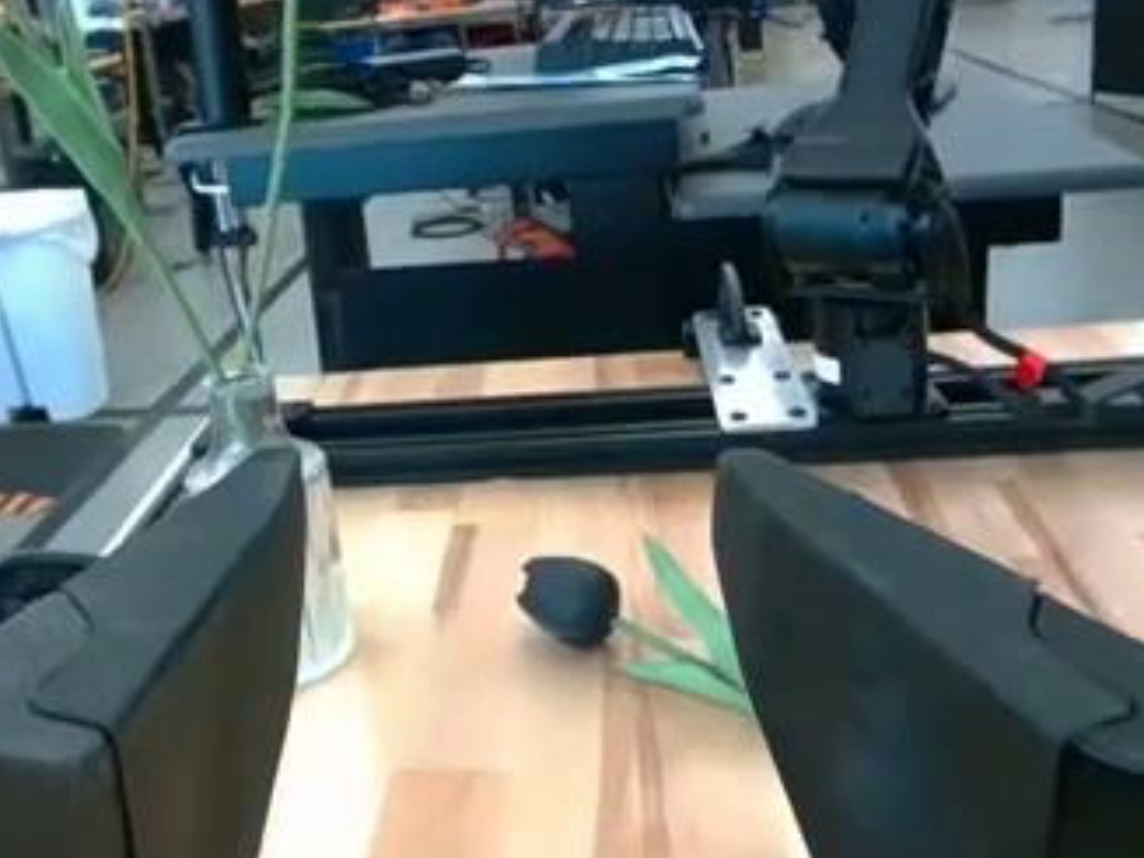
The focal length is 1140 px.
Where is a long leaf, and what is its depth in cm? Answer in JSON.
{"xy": [694, 614], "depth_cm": 42.5}
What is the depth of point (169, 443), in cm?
287.9
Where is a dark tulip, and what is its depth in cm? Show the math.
Pixel: (568, 597)
Opposite edges: (519, 602), (617, 602)
Size in pixels = 617 − 519 = 98 px
Physical size ≈ 3.9 cm
Distance from the camera = focal length × physical size / size in pixels = 1140 × 3.9 / 98 = 45.4 cm
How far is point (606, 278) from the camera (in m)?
0.979
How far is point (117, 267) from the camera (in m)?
4.039
